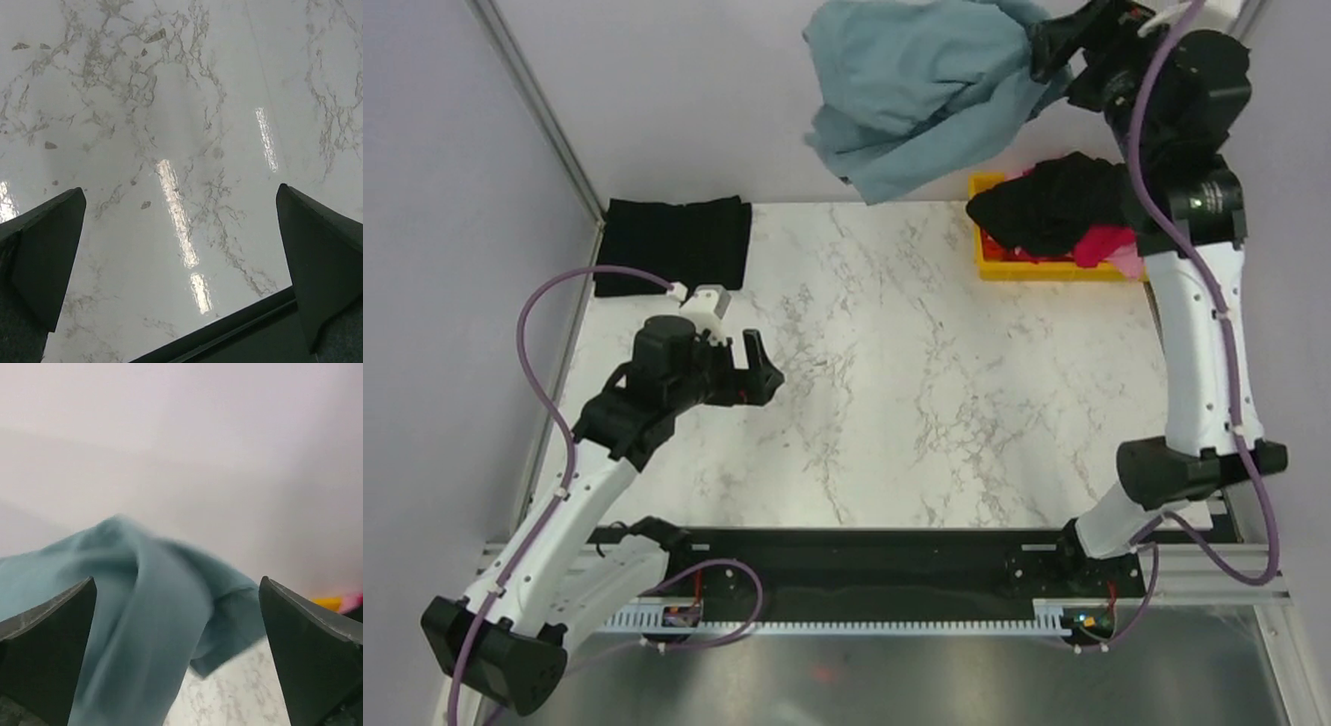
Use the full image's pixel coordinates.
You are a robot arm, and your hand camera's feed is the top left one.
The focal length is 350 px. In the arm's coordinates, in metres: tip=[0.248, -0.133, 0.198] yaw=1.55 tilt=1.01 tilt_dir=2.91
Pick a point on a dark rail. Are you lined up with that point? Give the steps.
Dark rail: pixel (248, 328)
Spot straight below the gripper: (117, 190)
Gap right in the image: about 0.142 m
Gap up in the image: about -0.148 m
Image right, in the arm's axes = (cos(yaw), sin(yaw)) = (cos(1.55), sin(1.55)) = (0.021, 1.000)
Image up, in the arm's axes = (-sin(yaw), cos(yaw)) = (-1.000, 0.021)
Move = gap right * image right + gap up * image up = 0.142 * (0.021, 1.000) + (-0.148) * (-1.000, 0.021) = (0.151, 0.139) m
New position = tip + move = (0.248, -0.133) + (0.151, 0.139) = (0.399, 0.006) m
Distance to move = sqrt(0.151^2 + 0.139^2) = 0.205 m
Lined up (within 0.02 m)? 0.205 >= 0.02, so no
